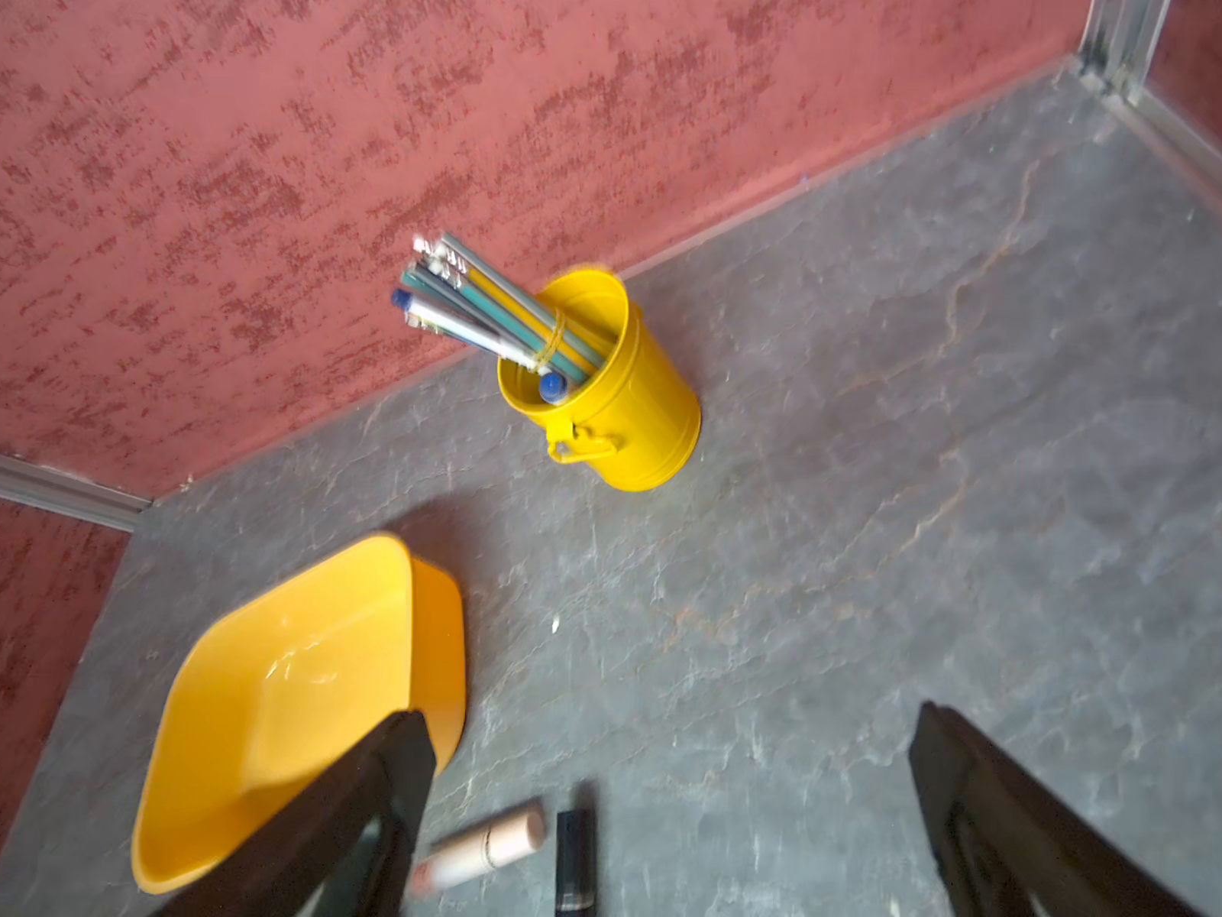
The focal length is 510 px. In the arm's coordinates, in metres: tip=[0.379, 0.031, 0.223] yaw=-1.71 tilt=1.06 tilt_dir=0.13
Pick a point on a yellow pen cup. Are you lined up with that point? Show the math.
Yellow pen cup: at (615, 406)
Going straight down, the gripper lands at: (842, 764)
Error right in the picture ≈ -0.086 m
Error up in the picture ≈ 0.166 m
Picture right, in the arm's axes = (cos(yaw), sin(yaw)) = (cos(-1.71), sin(-1.71)) = (-0.139, -0.990)
Picture up, in the arm's axes = (-sin(yaw), cos(yaw)) = (0.990, -0.139)
Move = error right × picture right + error up × picture up = -0.086 × (-0.139, -0.990) + 0.166 × (0.990, -0.139) = (0.176, 0.062) m
Target = tip + move = (0.379, 0.031) + (0.176, 0.062) = (0.555, 0.093) m
Length of the move = √(0.176² + 0.062²) = 0.187 m
Lined up (within 0.02 m)? 0.187 ≥ 0.02, so no
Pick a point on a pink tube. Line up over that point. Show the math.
Pink tube: at (481, 853)
Going straight down, the gripper lands at: (842, 764)
Error right in the picture ≈ -0.206 m
Error up in the picture ≈ -0.043 m
Picture right, in the arm's axes = (cos(yaw), sin(yaw)) = (cos(-1.71), sin(-1.71)) = (-0.139, -0.990)
Picture up, in the arm's axes = (-sin(yaw), cos(yaw)) = (0.990, -0.139)
Move = error right × picture right + error up × picture up = -0.206 × (-0.139, -0.990) + (-0.043) × (0.990, -0.139) = (-0.014, 0.210) m
Target = tip + move = (0.379, 0.031) + (-0.014, 0.210) = (0.365, 0.241) m
Length of the move = √((-0.014)² + 0.210²) = 0.210 m
Lined up already (within 0.02 m)? 0.210 ≥ 0.02, so no
